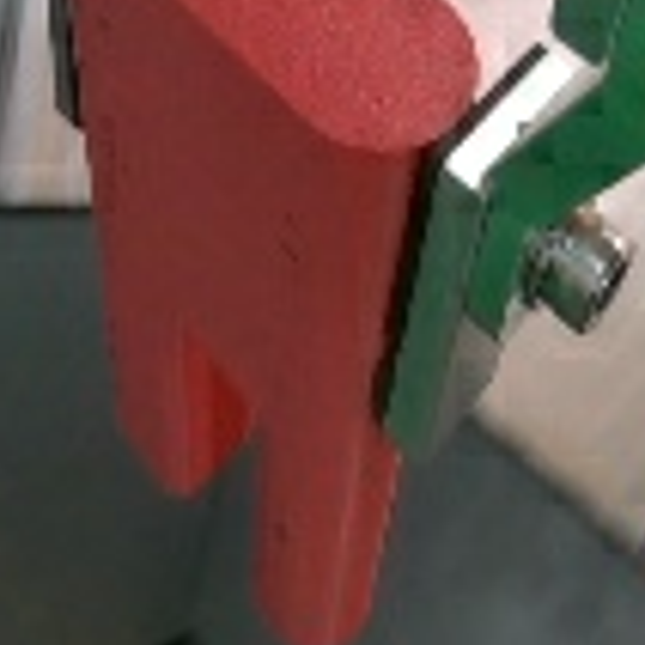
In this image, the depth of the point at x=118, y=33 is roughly thirteen centimetres.
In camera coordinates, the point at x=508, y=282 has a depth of eleven centimetres.
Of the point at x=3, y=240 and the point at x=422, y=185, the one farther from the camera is the point at x=3, y=240.
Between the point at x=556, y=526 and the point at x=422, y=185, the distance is fifty centimetres.
